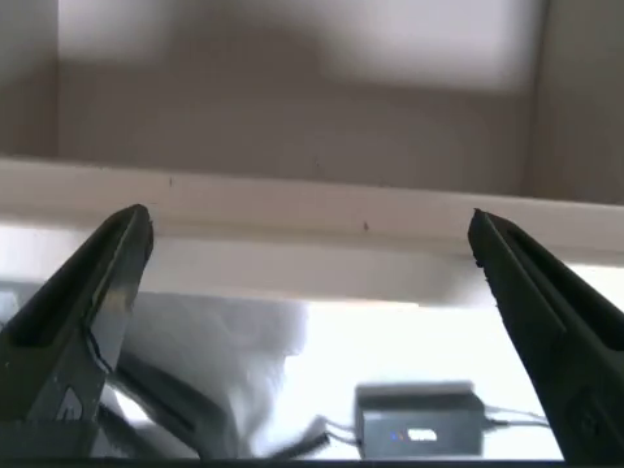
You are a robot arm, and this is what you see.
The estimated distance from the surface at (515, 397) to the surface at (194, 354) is 53.1 centimetres.
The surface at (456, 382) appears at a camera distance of 70.6 centimetres.
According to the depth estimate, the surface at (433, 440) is 68.2 centimetres from the camera.
